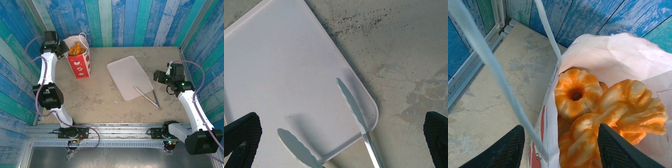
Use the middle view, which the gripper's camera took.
**Question:** How far ahead of the fingertips is the tray at 274,59, measured along the gripper's pointing direction?
**Answer:** It's 252mm.

**Question:** left or right of the jaws: the tray at 274,59
**Answer:** It's left for the tray at 274,59.

